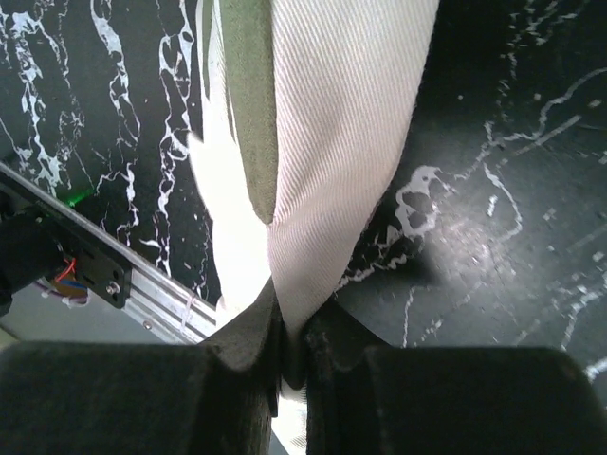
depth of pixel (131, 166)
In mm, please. 283 millimetres
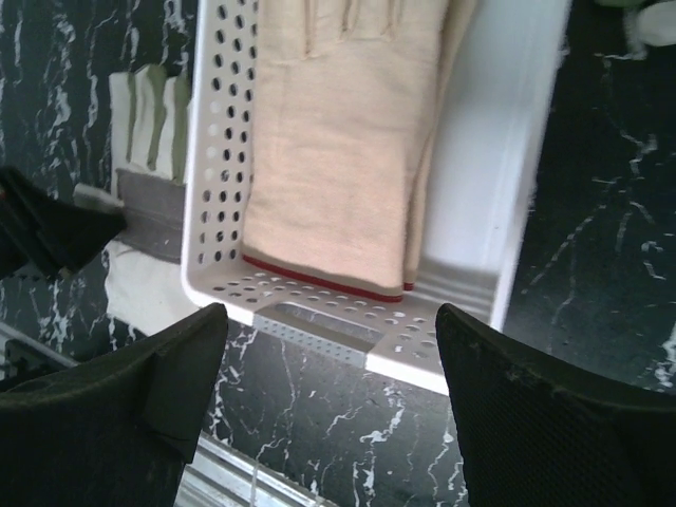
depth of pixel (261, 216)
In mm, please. 311 millimetres
